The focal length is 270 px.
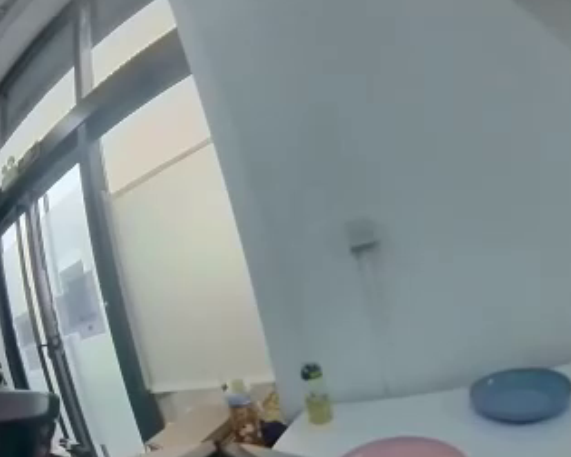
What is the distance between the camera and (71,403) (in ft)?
4.280

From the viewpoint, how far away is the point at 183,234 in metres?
1.313

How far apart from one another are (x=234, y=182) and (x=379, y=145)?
47.1 cm

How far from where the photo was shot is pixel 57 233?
61.38 inches

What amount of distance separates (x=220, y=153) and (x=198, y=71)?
0.390 meters

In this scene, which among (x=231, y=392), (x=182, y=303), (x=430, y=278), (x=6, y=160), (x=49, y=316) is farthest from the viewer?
(x=6, y=160)

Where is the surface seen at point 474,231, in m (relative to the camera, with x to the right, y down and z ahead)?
(0.557, -0.018, 0.778)

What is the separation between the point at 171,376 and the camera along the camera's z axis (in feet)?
3.999

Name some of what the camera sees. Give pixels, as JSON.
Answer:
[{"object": "blue plate", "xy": [522, 396]}]

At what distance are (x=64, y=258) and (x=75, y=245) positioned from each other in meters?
0.158

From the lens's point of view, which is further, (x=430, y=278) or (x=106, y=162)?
(x=106, y=162)

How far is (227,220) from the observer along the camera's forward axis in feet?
4.142

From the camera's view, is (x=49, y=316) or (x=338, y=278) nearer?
(x=338, y=278)

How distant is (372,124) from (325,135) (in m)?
0.150

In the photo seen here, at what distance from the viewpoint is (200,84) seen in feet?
3.374

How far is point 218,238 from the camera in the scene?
1259 mm

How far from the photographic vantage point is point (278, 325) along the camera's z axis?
2.706ft

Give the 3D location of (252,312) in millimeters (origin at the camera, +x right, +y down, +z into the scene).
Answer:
(-138, 369, 1165)
